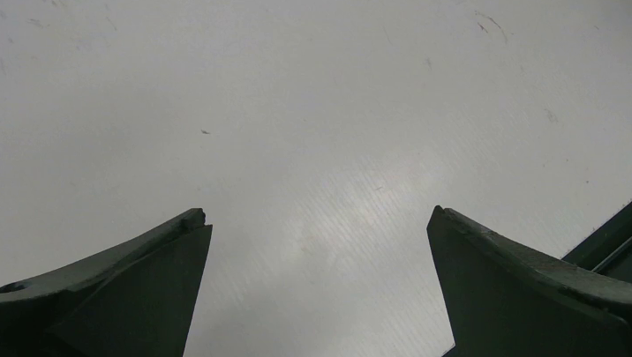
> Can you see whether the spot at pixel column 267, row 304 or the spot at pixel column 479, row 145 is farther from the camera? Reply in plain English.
It would be the spot at pixel column 479, row 145.
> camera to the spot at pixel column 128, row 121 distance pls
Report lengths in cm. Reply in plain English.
I'd say 33.4 centimeters.
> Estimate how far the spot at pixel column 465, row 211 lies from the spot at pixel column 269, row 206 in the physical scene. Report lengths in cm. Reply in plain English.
Straight line: 17.9 centimeters.
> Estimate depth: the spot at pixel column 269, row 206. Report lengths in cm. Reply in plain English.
Looks like 33.2 centimeters.
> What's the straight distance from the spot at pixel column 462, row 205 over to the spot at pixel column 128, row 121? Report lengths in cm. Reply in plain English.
My estimate is 30.8 centimeters.
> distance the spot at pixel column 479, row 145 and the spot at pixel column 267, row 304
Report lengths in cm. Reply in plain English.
They're about 24.4 centimeters apart.
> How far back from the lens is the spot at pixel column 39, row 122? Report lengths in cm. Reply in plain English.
32.5 centimeters from the camera.
